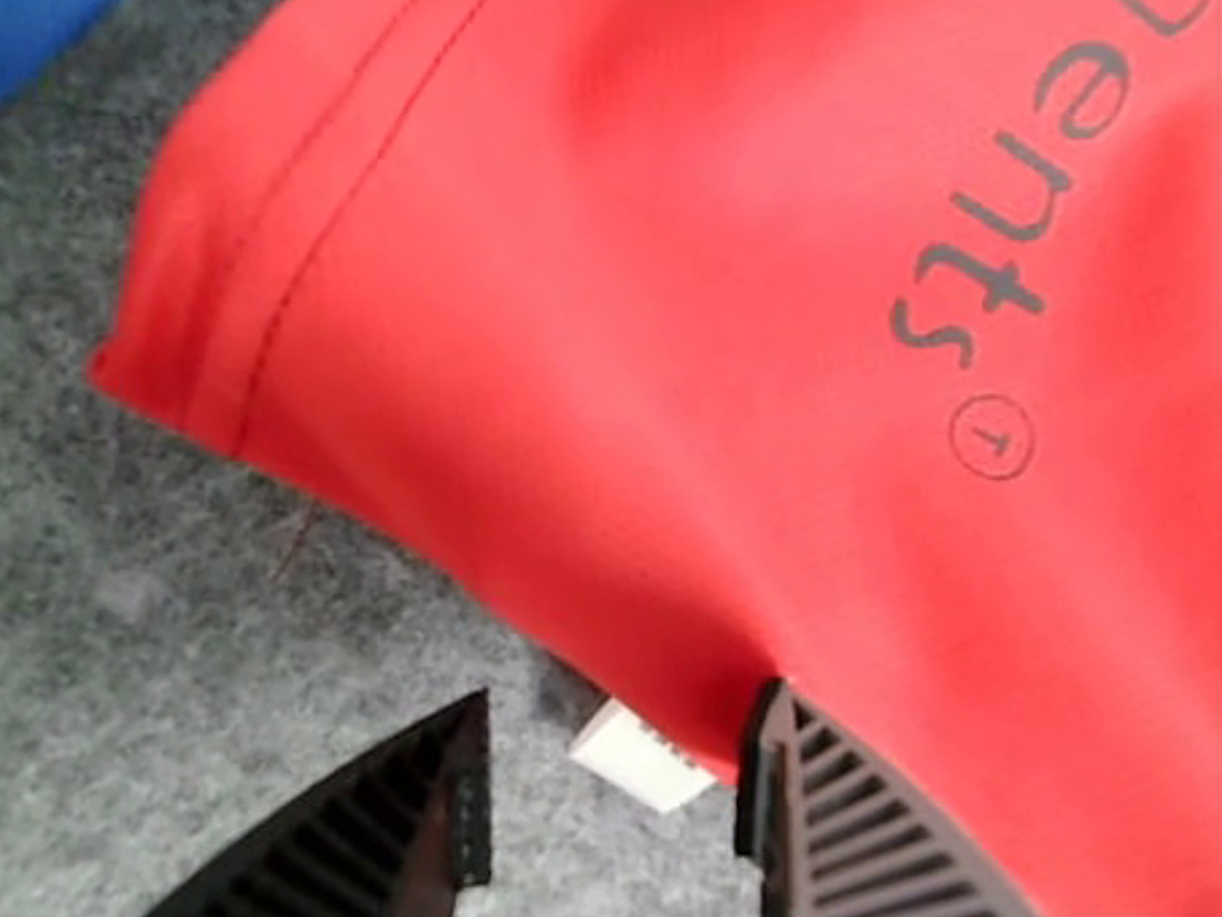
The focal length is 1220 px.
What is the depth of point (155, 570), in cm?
14.3
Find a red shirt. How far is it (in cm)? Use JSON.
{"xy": [821, 306], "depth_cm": 14.6}
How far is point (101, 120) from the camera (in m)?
0.147
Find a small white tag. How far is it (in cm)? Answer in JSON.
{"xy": [637, 751], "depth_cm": 14.5}
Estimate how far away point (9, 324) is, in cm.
14.3
